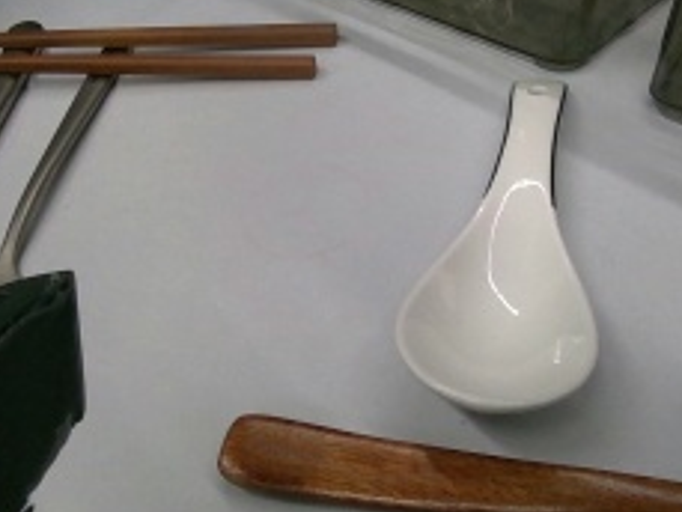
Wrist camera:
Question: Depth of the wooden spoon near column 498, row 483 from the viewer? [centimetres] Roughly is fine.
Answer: It's roughly 13 cm from the lens.

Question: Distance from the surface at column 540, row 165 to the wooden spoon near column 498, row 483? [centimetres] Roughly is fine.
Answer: 9 cm

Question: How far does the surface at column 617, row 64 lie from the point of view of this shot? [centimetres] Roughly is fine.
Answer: About 22 cm from the camera.

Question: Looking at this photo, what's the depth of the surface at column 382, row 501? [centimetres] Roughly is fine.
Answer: Approximately 13 cm.

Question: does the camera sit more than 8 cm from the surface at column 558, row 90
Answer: Yes.

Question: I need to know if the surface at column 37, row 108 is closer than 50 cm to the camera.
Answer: Yes.

